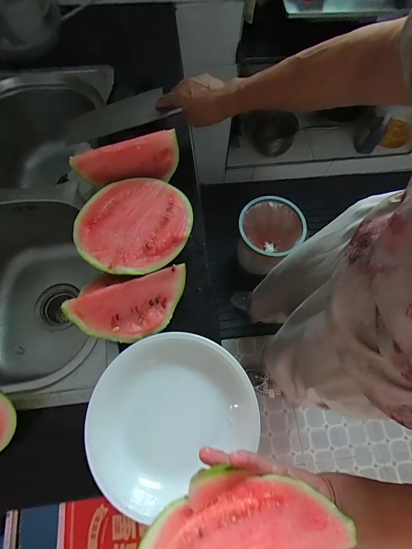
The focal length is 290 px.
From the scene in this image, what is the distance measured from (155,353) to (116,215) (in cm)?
22.1

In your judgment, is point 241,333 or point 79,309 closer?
point 79,309

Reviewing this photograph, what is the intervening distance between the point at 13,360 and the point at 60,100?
56.9 cm

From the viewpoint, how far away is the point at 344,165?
1.452 meters

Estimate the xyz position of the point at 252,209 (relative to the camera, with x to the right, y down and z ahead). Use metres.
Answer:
(0.184, -0.256, 1.123)

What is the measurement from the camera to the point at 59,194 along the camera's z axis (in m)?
0.548

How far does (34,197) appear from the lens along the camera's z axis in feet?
1.774

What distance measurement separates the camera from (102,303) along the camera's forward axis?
1.328ft

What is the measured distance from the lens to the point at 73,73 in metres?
0.611

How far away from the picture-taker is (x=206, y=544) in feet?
0.797

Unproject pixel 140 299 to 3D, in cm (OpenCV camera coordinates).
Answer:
(-9.8, 3.8, 42.9)

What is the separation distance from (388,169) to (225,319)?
118.9cm

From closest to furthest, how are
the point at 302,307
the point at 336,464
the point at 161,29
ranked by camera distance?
the point at 302,307 → the point at 161,29 → the point at 336,464

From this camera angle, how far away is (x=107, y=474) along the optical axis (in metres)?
0.367

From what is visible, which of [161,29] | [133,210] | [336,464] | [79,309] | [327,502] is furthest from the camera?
[336,464]

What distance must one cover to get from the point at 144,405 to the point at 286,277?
0.477 m

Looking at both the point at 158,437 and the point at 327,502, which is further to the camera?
the point at 158,437

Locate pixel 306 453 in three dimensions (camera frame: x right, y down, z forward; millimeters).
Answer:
(375, 666, 1064)

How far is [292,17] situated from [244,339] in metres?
1.110

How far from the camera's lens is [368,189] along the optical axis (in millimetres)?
1583

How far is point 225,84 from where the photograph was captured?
1.556 ft

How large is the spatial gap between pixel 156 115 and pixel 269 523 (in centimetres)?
64.0

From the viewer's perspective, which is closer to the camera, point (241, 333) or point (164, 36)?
point (164, 36)
